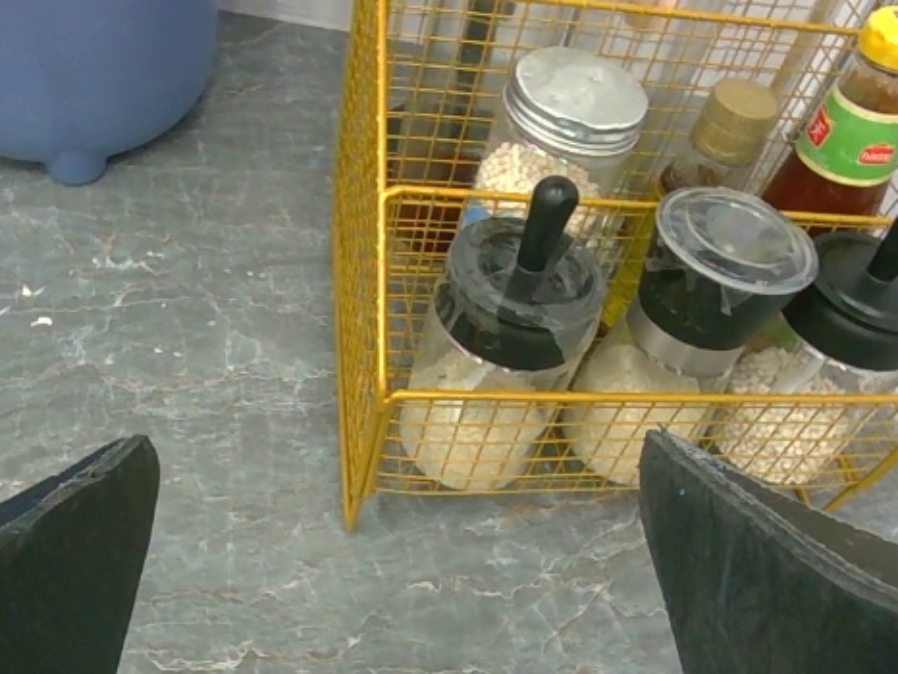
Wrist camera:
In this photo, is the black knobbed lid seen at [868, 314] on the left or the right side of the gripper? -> right
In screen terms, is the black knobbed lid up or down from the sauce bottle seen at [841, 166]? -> down
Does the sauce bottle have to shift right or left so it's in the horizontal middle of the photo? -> left
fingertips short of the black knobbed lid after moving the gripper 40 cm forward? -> No.
